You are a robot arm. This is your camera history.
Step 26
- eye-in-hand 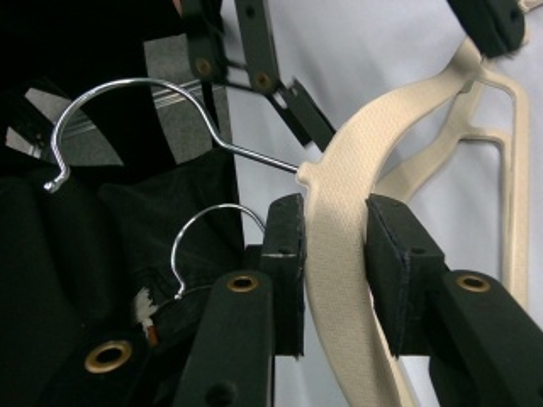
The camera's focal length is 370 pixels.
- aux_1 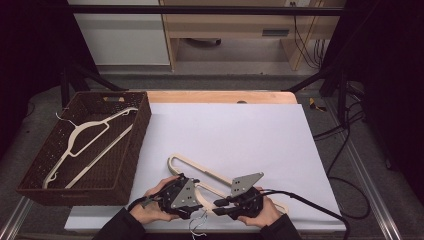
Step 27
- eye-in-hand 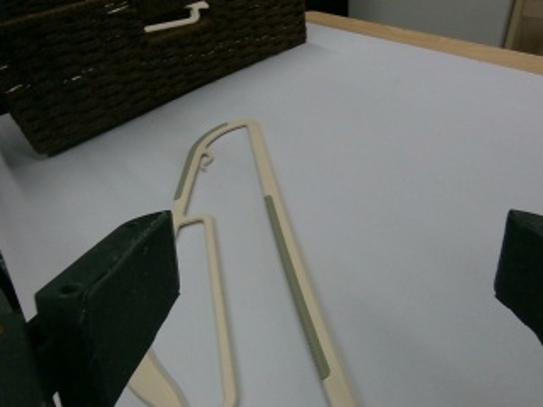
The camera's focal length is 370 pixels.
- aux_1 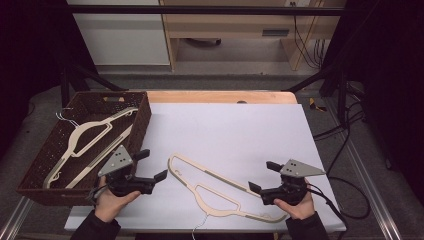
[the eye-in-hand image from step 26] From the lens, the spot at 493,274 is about 13.8 centimetres away.
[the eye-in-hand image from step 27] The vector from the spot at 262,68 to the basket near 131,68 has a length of 16.4 centimetres.
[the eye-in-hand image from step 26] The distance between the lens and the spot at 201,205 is 30.8 centimetres.
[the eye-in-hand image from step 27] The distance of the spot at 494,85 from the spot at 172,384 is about 39.6 centimetres.
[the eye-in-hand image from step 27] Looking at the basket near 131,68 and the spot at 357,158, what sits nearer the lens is the spot at 357,158.
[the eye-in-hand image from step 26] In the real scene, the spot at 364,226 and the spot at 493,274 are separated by 8.1 centimetres, point to point.
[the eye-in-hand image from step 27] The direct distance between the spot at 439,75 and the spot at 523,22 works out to 120.7 centimetres.
